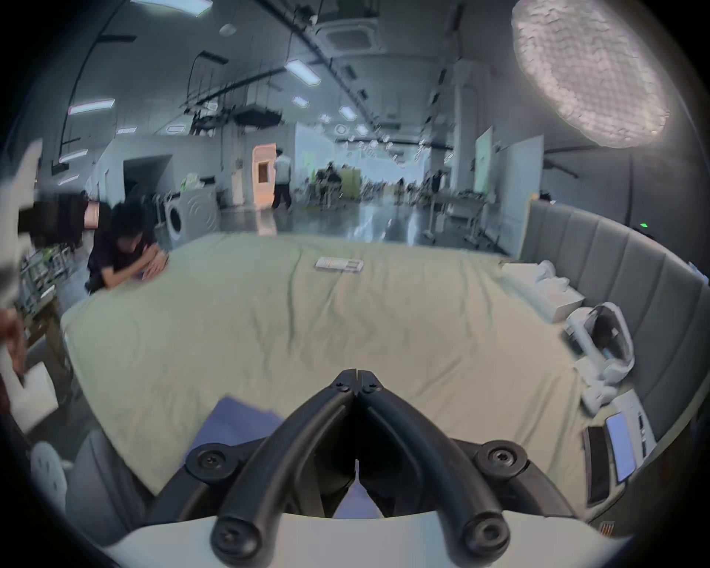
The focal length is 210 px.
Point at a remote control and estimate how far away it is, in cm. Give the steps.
Pixel: (339, 263)
Edges: (316, 262), (362, 266)
Apparent size = √((362 − 316)² + (266 − 262)²) = 46 px
Physical size ≈ 16.4 cm
Depth = focal length × physical size ÷ apparent size = 210 × 16.4 ÷ 46 = 74.9 cm
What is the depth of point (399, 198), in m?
6.204
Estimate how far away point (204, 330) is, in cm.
38.2
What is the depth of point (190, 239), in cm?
211.0
